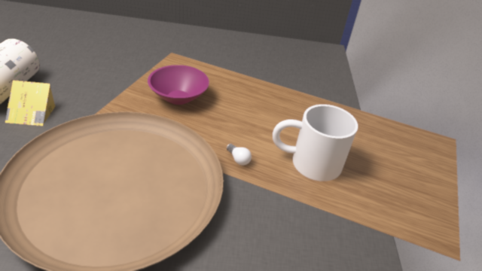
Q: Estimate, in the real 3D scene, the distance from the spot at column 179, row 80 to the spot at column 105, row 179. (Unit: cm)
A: 24 centimeters
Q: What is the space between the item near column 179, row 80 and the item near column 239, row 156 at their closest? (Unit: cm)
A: 11 centimeters
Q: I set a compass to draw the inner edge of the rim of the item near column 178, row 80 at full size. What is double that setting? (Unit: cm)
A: 9 centimeters
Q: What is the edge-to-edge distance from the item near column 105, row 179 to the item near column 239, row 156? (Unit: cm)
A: 3 centimeters
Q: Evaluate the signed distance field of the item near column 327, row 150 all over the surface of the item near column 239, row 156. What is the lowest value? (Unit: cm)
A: 4 centimeters
